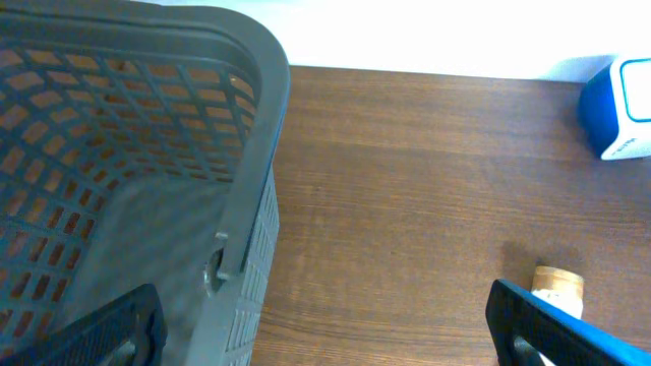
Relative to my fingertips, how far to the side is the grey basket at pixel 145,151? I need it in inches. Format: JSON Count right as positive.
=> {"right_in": -8.9}
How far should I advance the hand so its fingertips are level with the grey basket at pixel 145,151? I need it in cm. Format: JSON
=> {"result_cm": 31.3}
